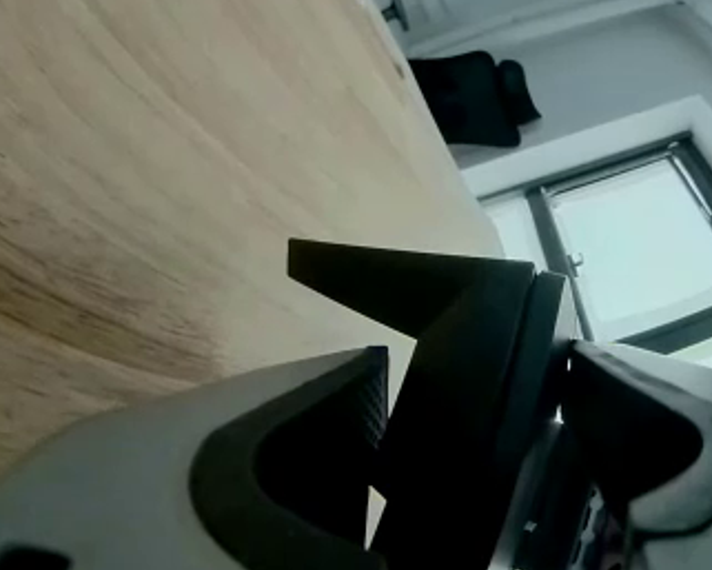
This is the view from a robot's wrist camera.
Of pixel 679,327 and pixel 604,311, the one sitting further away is pixel 604,311.
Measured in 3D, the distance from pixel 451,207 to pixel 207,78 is 38.7 centimeters.
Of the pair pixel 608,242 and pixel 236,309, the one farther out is pixel 608,242.
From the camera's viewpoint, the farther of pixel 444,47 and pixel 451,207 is pixel 444,47.
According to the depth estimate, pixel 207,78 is 12.9 centimeters from the camera.
